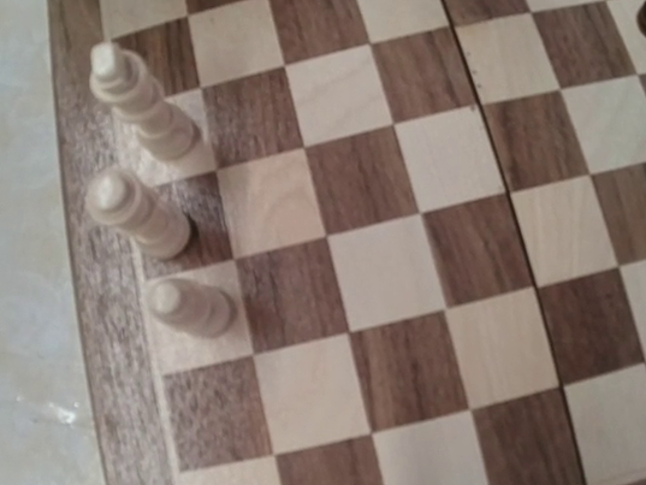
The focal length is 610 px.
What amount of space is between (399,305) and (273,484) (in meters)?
0.066

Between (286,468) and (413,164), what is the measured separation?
0.101 metres

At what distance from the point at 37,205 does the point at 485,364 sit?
175 mm

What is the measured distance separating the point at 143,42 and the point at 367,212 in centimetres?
10.2

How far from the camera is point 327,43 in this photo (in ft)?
0.670

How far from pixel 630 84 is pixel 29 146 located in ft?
0.748

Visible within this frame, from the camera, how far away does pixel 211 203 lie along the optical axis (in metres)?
0.195

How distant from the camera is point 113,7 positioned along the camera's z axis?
0.215 metres

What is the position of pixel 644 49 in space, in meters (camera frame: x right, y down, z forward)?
(0.113, -0.067, 0.197)

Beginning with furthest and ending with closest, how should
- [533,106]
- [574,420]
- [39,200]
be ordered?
1. [39,200]
2. [533,106]
3. [574,420]

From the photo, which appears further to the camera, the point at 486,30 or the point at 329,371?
the point at 486,30

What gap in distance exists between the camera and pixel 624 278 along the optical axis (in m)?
0.181

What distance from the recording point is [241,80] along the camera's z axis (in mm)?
204

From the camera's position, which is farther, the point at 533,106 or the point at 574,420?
the point at 533,106

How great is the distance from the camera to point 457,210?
7.43 inches

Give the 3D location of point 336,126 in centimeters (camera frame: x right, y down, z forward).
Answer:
(0.4, -3.7, 19.8)

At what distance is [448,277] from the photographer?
0.605 ft

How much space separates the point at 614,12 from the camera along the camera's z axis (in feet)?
0.659

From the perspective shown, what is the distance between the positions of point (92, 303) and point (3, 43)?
138 mm

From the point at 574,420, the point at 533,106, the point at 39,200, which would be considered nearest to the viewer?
the point at 574,420

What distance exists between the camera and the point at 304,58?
204 millimetres

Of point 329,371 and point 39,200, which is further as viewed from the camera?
point 39,200

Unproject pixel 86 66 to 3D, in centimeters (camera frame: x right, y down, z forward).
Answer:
(-8.6, -6.5, 21.1)
